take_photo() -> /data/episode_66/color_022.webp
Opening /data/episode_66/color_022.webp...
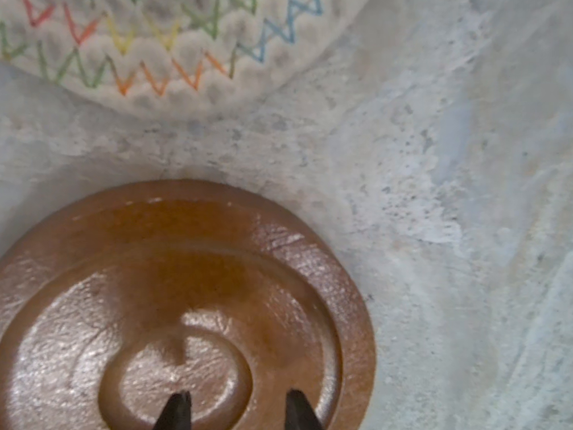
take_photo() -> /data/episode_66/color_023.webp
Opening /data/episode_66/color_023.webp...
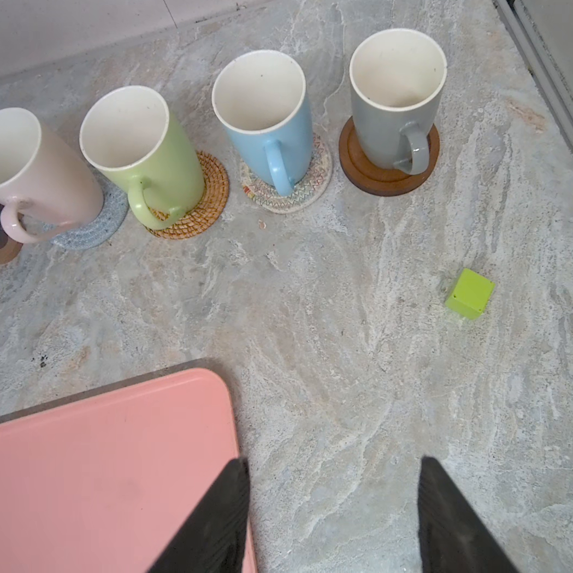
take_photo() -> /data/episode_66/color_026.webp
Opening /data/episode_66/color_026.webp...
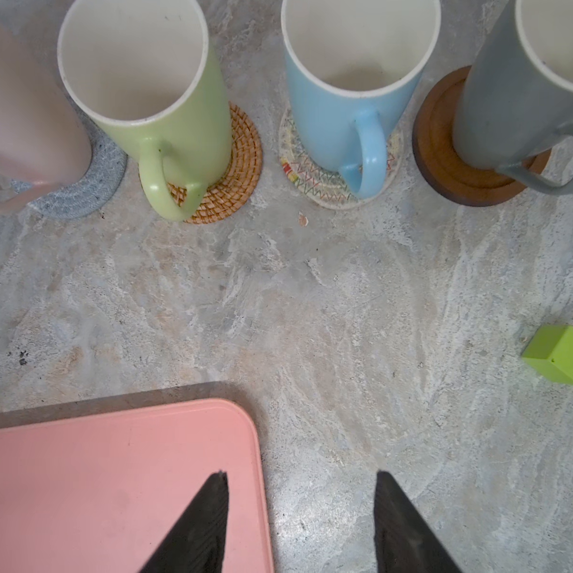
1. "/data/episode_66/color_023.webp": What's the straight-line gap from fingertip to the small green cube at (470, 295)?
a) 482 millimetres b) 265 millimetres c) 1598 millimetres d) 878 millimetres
b
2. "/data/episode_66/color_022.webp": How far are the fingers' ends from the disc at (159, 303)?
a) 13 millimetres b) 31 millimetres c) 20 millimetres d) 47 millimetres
b
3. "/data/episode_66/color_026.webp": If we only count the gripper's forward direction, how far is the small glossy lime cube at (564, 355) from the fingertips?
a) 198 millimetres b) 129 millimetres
b
